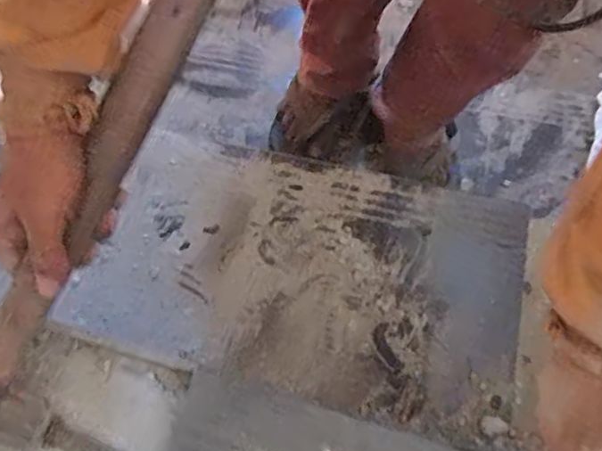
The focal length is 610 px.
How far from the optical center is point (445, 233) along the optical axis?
0.710 meters

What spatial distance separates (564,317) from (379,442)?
0.148 meters

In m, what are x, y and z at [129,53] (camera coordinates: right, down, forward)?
(-0.110, -0.111, 0.380)

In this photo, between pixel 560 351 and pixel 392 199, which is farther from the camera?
pixel 392 199

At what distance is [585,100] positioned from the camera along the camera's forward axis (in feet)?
3.234

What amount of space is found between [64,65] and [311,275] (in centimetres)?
39.7

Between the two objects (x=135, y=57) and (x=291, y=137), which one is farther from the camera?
(x=291, y=137)

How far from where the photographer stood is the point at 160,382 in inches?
18.00

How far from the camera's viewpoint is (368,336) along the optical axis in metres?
0.664

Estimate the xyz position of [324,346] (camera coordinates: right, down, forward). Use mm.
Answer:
(23, 127, 654)

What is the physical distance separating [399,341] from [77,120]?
17.16 inches

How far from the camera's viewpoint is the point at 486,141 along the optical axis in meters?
0.958

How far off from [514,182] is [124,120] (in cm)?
69.4

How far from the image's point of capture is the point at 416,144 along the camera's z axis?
90.0cm

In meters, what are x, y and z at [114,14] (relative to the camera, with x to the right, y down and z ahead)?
(-0.113, -0.128, 0.356)

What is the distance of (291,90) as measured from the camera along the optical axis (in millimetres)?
930

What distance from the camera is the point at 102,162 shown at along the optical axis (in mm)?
379

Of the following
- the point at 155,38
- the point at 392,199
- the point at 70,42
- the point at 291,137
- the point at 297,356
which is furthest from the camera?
the point at 291,137

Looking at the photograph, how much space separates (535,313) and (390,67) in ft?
1.250

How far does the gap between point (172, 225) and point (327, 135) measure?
32.8cm

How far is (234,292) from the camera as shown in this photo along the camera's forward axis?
0.668 meters

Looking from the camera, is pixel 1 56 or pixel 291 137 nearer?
pixel 1 56

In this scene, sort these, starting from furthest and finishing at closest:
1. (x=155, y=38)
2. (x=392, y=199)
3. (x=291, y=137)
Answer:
(x=291, y=137) > (x=392, y=199) > (x=155, y=38)
